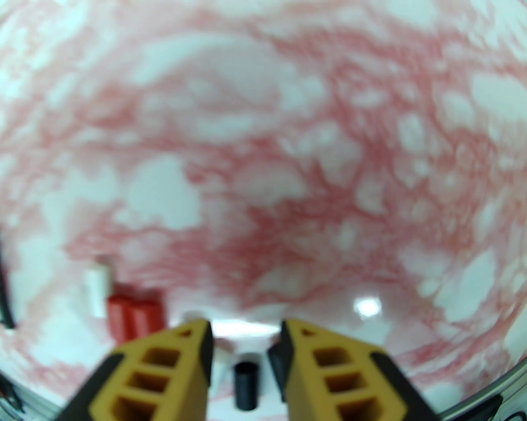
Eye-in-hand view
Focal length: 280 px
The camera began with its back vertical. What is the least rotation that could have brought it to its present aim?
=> 83°
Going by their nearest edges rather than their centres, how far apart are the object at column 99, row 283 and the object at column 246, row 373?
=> 3.2 inches
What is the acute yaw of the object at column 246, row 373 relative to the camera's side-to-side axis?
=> 89°
